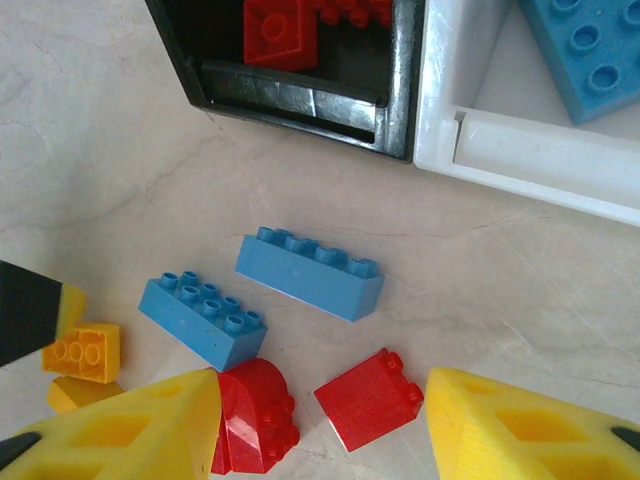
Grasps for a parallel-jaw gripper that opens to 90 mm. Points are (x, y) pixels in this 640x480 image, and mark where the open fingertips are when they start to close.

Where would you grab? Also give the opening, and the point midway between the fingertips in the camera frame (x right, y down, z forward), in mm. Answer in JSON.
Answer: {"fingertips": [[343, 343], [405, 447]], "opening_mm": 55, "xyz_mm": [28, 73, 188]}

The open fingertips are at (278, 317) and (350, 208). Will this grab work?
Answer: Yes

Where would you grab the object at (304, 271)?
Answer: [[305, 312], [332, 222]]

